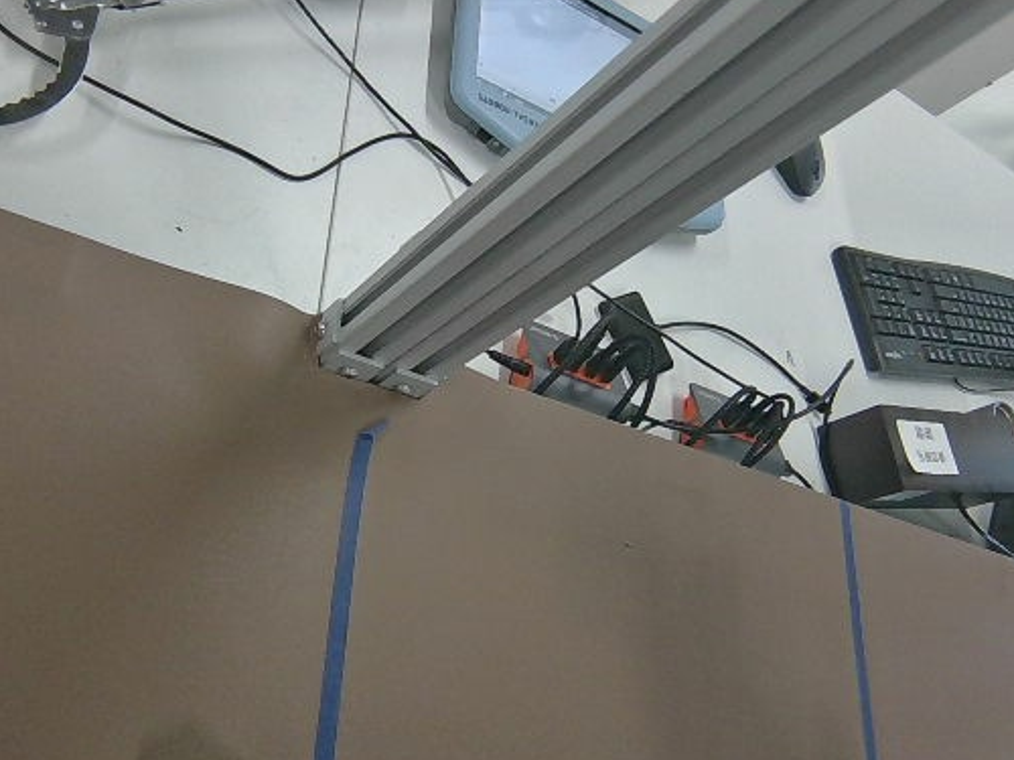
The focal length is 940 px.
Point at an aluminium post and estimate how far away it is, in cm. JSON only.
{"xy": [613, 157], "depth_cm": 33.7}
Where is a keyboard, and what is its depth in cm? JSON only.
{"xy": [950, 307], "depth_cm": 109.4}
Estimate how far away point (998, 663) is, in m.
0.744
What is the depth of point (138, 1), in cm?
58.8
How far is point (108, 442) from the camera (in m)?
0.420
